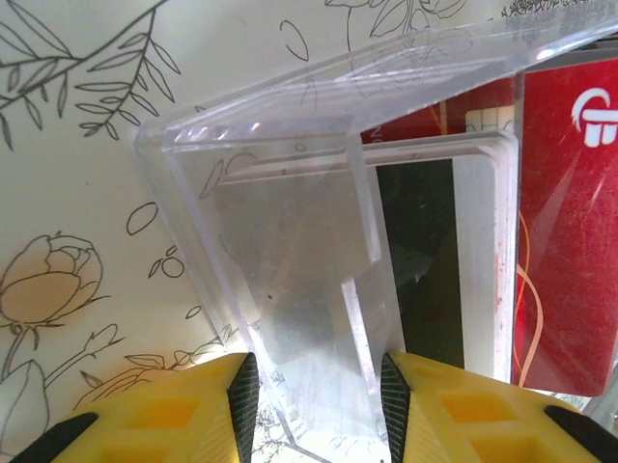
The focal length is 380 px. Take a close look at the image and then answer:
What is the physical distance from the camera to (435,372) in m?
0.076

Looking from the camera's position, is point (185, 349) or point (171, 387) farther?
point (185, 349)

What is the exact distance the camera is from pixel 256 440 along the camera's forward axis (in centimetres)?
11.9

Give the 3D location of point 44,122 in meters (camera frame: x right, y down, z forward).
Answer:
(-0.047, -0.020, 0.066)

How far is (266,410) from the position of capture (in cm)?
11.8

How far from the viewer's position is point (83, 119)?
6.9 cm

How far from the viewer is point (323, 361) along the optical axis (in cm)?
9.6

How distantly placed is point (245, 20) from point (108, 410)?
0.082m

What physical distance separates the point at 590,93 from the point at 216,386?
0.093m

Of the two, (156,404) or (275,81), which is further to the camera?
(275,81)

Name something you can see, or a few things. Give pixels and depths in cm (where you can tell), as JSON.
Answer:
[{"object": "white card", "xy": [478, 261], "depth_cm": 7.2}, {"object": "clear plastic case", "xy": [280, 223]}, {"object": "red card", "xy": [570, 241], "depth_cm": 8.5}]

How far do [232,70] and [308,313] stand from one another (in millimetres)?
58

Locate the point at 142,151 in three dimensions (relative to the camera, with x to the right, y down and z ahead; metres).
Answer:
(-0.035, -0.017, 0.077)

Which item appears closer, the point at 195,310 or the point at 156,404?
the point at 156,404

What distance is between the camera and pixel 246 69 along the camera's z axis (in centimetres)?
8.6

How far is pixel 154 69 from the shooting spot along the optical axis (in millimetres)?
75

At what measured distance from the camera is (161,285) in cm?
8.7

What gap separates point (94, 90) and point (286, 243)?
0.153ft
